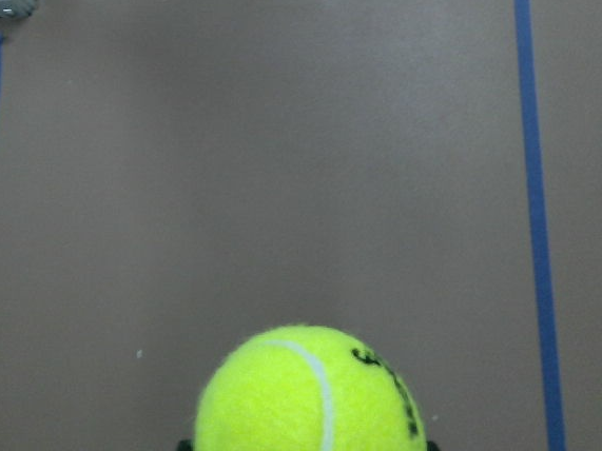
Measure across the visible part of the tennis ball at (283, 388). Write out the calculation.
Real size ≈ 6.2 cm
Edge pixels: (206, 388), (406, 388)
Size in pixels = 406 − 206 = 200 px
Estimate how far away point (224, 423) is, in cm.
14.0
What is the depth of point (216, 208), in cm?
34.7
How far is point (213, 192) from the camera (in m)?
0.349
